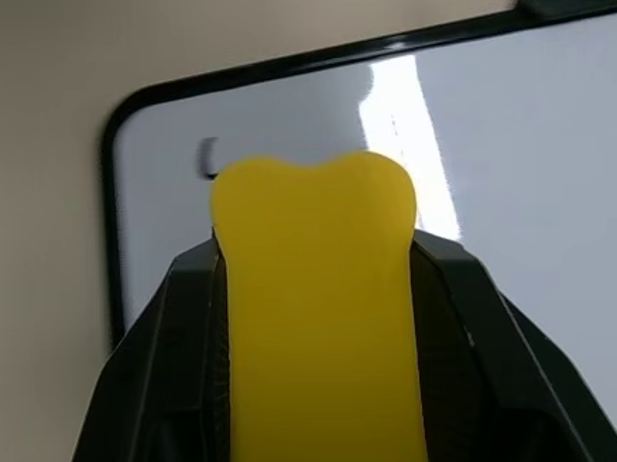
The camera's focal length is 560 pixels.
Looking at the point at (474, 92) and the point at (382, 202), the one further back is the point at (474, 92).
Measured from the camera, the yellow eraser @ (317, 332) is 8 cm away.
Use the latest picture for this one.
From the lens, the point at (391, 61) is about 12 cm away.
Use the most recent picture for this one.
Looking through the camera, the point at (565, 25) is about 12 cm away.
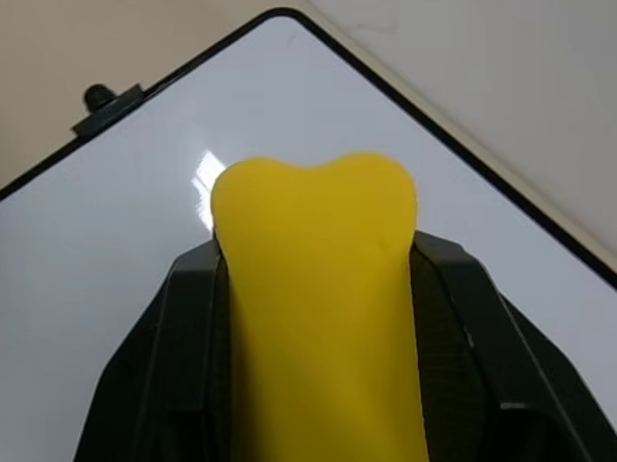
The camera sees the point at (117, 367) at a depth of 7 cm.
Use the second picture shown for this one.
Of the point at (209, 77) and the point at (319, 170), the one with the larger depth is the point at (209, 77).
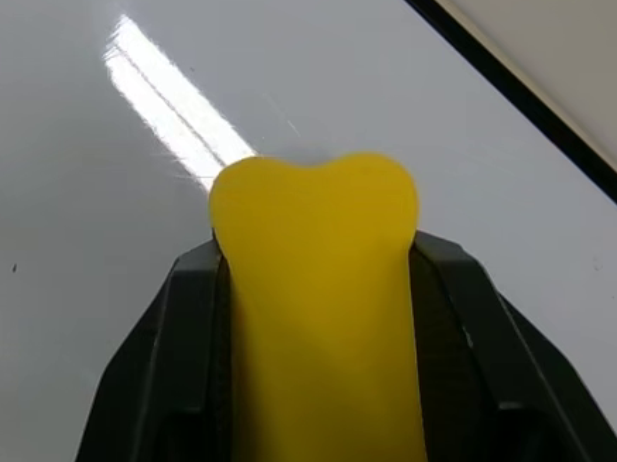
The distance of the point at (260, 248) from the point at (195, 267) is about 1 cm.
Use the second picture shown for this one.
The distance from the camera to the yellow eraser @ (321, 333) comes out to 9 cm.
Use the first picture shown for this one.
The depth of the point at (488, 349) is 7 cm.
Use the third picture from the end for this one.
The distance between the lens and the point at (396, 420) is 8 cm.
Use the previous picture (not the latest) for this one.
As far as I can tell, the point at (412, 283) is 9 cm from the camera.
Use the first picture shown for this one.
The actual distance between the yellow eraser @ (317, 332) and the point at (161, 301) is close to 2 cm.
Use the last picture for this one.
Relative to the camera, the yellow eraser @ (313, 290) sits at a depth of 9 cm.
